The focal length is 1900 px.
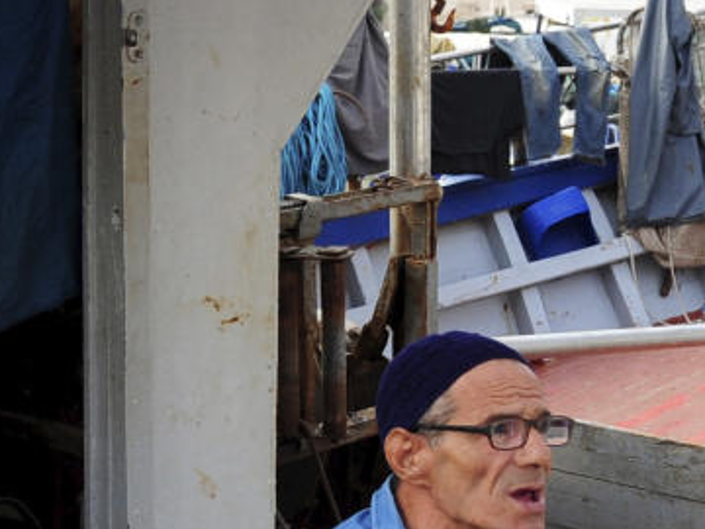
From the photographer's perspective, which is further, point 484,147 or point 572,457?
point 484,147

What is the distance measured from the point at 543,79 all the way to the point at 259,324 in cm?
477

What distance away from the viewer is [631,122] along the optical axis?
28.8 ft

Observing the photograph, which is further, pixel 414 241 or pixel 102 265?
pixel 414 241

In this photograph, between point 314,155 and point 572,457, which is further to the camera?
point 314,155

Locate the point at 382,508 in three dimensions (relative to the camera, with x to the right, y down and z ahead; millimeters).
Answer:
(43, 343, 2654)

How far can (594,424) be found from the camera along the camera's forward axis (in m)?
6.12

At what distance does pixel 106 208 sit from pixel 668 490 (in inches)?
102

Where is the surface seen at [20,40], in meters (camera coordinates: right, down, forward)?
(-0.72, -0.48, 4.17)

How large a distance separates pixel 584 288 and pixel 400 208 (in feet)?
11.1

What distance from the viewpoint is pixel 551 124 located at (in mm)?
8846

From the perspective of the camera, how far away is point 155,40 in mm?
4040

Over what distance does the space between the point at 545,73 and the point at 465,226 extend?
0.81 m

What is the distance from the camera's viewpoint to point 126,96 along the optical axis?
4.00 meters

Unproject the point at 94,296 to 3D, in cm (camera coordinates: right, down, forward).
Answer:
(-55, 7, 409)

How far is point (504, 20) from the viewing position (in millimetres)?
19150

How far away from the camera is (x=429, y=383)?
2.65m

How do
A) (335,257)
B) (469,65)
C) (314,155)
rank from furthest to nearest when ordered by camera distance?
1. (469,65)
2. (314,155)
3. (335,257)

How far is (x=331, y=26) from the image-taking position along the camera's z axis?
14.3ft

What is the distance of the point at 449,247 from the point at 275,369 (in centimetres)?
431

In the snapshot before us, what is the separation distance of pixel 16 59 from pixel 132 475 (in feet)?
3.06

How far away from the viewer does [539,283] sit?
28.2ft

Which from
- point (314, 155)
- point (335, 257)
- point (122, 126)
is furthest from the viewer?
point (314, 155)
